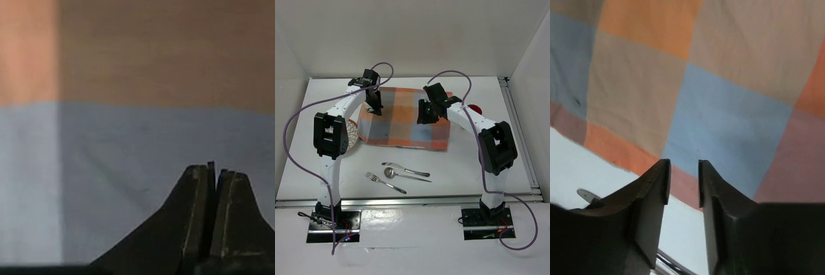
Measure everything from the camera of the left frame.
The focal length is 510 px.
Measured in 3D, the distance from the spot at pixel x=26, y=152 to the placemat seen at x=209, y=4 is 3.5 in.
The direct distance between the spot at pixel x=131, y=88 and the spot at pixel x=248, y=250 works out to 4.5 in.
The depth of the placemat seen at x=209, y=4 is 7.0 in.
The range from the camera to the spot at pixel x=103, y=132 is 7.9 in.
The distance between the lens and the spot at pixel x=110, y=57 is 7.3 in.
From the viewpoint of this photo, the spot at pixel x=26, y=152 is 8.1 in away.
